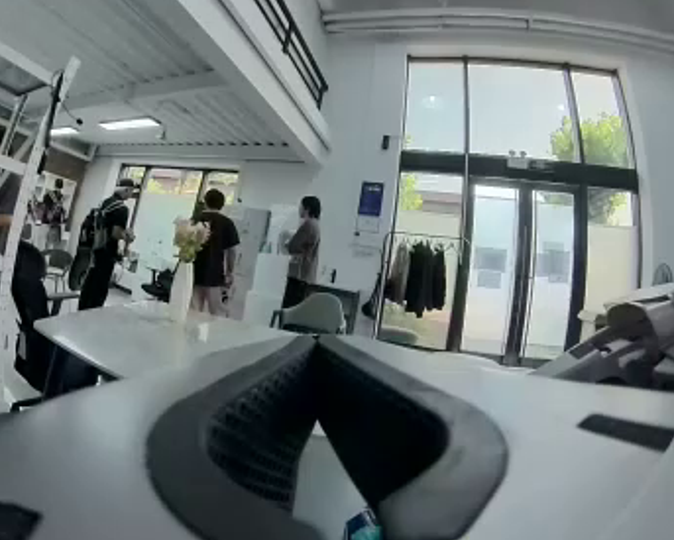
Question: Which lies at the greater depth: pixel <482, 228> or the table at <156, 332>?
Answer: pixel <482, 228>

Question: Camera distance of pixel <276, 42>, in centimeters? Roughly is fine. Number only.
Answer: 203

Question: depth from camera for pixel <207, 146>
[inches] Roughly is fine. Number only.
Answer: 172

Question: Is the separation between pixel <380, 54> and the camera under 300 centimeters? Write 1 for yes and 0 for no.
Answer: 0

